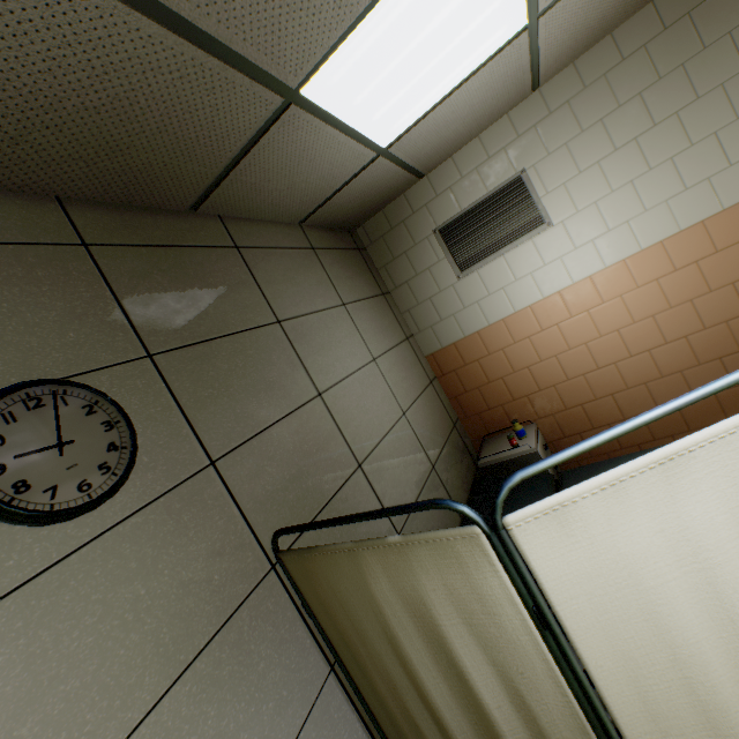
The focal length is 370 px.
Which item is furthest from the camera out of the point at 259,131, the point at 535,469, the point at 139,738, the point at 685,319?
the point at 685,319

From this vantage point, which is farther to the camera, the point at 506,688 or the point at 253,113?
the point at 253,113

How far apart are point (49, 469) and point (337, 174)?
2185 mm

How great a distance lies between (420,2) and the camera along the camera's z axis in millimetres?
1450

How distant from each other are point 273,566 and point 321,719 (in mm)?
576

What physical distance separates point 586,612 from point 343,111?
86.2 inches

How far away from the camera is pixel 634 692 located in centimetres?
91

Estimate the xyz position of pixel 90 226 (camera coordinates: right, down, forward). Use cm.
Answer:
(-111, -57, 147)

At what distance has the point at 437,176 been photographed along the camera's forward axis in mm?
3260

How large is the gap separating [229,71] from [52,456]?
1.38 m

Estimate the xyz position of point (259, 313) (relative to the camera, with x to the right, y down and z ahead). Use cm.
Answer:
(-61, -31, 205)

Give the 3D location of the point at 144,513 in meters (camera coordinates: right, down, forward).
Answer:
(-0.74, 0.47, 1.21)

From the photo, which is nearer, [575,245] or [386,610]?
[386,610]

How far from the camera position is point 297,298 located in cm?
240

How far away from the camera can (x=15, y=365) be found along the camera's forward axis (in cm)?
110

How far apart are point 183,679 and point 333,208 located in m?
2.83

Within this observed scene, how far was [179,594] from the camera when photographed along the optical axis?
1198 millimetres

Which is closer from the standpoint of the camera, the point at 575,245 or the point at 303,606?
the point at 303,606

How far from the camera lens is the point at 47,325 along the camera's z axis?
1.21 meters

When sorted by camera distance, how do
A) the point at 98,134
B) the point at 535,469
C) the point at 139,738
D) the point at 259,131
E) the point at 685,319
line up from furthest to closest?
the point at 685,319 > the point at 259,131 > the point at 98,134 > the point at 139,738 > the point at 535,469

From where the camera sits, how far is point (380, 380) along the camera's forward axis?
2.83 metres

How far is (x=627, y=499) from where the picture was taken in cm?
85

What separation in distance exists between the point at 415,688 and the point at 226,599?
0.71 metres
